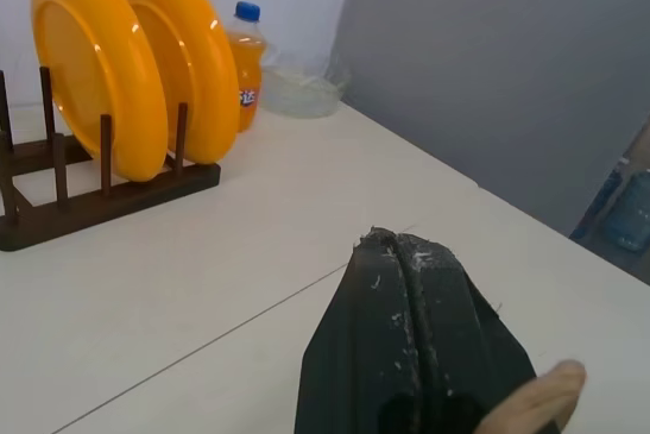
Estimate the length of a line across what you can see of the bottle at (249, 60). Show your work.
Actual size ≈ 12.6 cm
Edge pixels: (242, 1), (255, 108)
Size in the image = √((255 - 242)² + (108 - 1)²) = 108 px
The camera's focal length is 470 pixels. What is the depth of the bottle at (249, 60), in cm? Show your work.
Depth = focal length · actual size / size in the image = 470 · 12.6 / 108 = 54.8 cm
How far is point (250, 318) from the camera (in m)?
0.358
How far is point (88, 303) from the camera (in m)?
0.329
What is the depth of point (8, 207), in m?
0.342
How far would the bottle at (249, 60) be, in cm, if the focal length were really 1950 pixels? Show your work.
Depth = focal length · actual size / size in the image = 1950 · 12.6 / 108 = 227.5 cm
